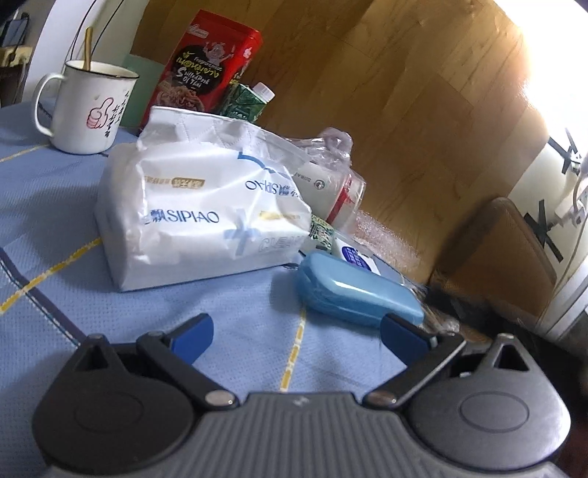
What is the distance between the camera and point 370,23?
303 mm

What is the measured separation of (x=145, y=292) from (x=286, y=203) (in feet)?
0.416

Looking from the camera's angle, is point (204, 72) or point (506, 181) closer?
point (204, 72)

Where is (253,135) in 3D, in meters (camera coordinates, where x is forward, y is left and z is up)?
(0.179, 0.033, 0.082)

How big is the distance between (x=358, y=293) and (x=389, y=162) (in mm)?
292

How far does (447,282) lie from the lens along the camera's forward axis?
46.9 centimetres

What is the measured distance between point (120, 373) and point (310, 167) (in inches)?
12.94

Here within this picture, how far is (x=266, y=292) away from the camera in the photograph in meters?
0.205

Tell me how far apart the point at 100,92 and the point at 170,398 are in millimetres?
257

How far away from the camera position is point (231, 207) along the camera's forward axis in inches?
6.77

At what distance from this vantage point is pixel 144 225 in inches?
4.75

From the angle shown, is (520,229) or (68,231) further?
(520,229)

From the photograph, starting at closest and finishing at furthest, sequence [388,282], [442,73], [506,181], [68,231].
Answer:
[68,231] → [388,282] → [442,73] → [506,181]

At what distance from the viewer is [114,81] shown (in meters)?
0.169

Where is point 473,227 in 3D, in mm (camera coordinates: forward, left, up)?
(439, -324, 47)

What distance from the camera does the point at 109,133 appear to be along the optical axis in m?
0.208

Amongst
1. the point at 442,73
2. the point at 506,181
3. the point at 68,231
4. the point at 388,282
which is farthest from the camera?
the point at 506,181

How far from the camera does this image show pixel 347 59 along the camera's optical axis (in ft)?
1.120

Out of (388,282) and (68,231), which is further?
(388,282)

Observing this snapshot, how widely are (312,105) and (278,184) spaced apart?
0.250 meters

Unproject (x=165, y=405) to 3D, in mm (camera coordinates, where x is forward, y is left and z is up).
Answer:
(53, 33, -37)

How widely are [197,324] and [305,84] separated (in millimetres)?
394

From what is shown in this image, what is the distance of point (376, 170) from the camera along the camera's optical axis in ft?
1.404
